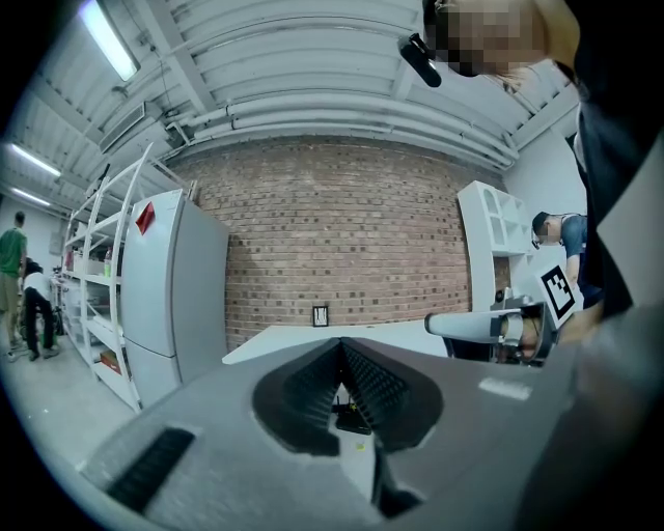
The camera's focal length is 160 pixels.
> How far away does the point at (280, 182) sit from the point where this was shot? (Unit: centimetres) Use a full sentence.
The point at (280, 182) appears at a camera distance of 126 centimetres.
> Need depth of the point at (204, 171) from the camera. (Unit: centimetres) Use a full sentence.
In camera coordinates, the point at (204, 171) has a depth of 123 centimetres.
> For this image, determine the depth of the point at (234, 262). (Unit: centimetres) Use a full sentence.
Seen from the camera, the point at (234, 262) lies at a depth of 114 centimetres.
